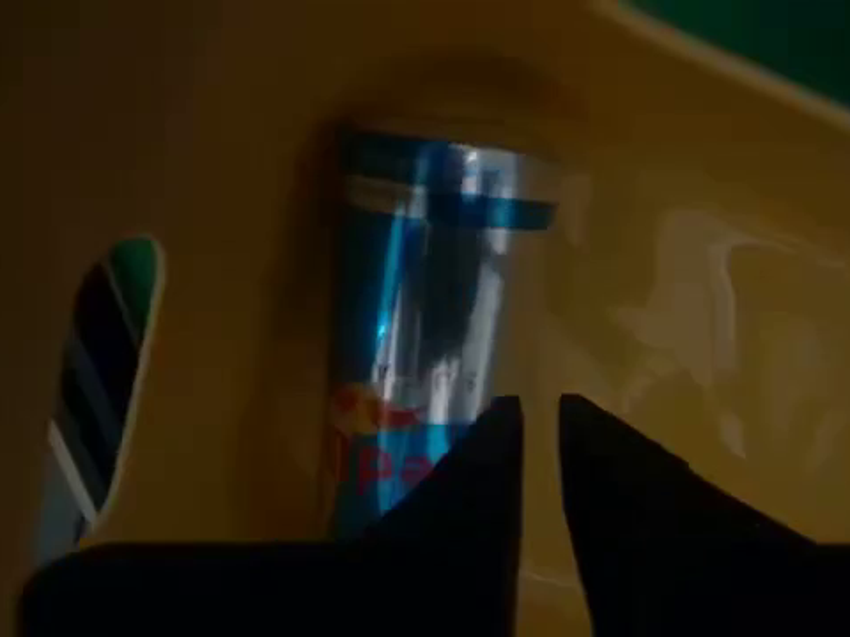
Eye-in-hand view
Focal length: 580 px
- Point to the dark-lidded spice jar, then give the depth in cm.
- No dark-lidded spice jar in this image
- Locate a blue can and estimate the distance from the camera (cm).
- [424, 337], 13.4 centimetres
